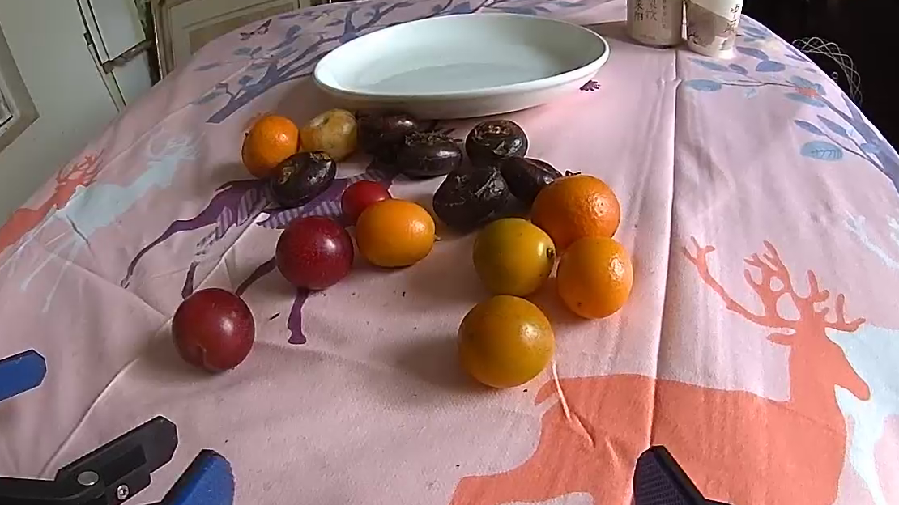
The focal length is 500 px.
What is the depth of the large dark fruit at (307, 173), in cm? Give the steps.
Real size ≈ 4.5 cm
Endpoints: (272, 195), (331, 159)
Size in the image = √((331 - 272)² + (195 - 159)²) = 69 px
Depth = focal length × real size / size in the image = 500 × 4.5 / 69 = 32.6 cm
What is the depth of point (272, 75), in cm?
51.0
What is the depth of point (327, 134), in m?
0.324
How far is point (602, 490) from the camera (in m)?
0.163
